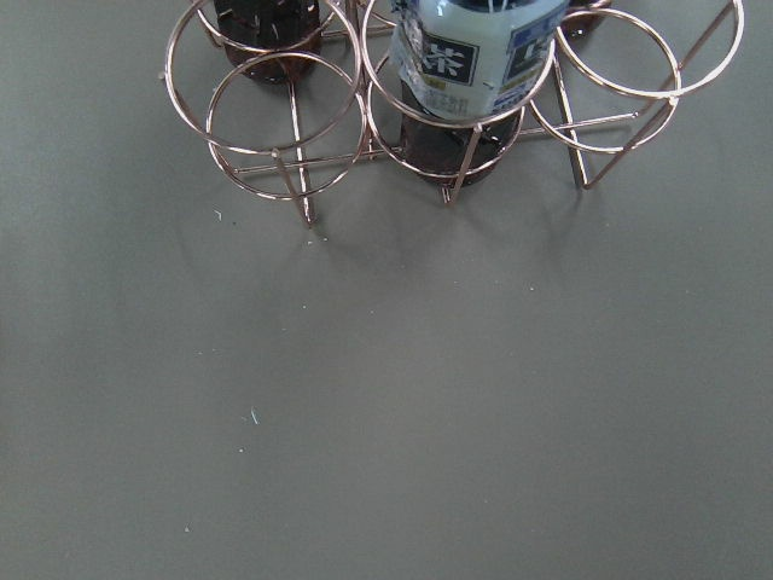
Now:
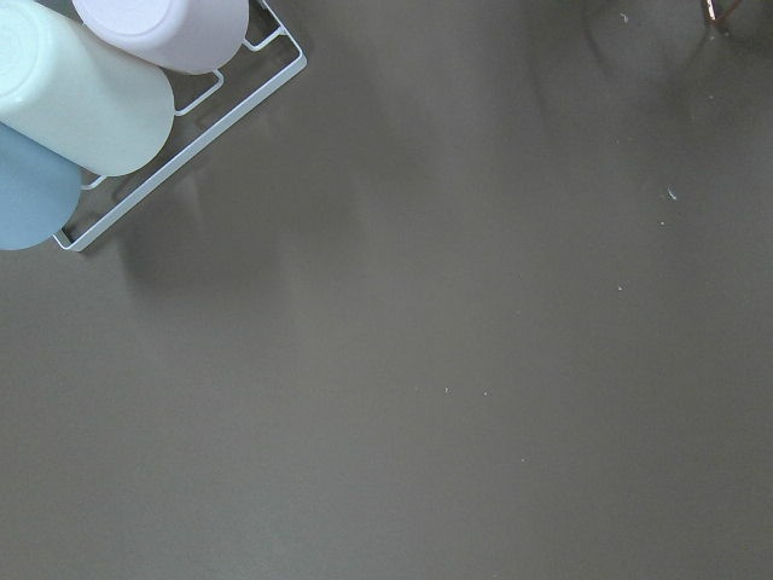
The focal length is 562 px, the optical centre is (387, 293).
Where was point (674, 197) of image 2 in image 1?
[256, 421]
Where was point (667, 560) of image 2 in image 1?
out of view
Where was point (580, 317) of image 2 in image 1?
[142, 561]
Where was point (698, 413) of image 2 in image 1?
out of view
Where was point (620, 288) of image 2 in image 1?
[189, 526]
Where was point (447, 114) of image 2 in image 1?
[18, 312]
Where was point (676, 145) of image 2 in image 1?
[264, 360]
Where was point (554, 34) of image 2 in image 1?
[145, 230]
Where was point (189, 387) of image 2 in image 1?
out of view
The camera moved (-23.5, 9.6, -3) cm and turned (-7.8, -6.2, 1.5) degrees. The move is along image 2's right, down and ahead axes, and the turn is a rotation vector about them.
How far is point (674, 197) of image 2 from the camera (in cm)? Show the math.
Match in image 1: (256, 421)
Lens distortion: small
Without the rotation = (256, 421) rotated by (7.8, 6.2, -1.5) degrees = (323, 343)
Disparity in x = 323 - 674 = -351 px
Pixels from centre = 323 - 387 = -64 px
Depth = (focal length · move right - pixels from centre · move ahead) / disparity = (562 · (-23.5) - (-64) · (-3)) / (-351) = (-13207 - 192) / (-351) = -13399 / (-351) = 38.2 cm
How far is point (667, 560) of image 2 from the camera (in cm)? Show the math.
Match in image 1: out of view, so can't triangulate
Estimated depth ≈ 37.7 cm
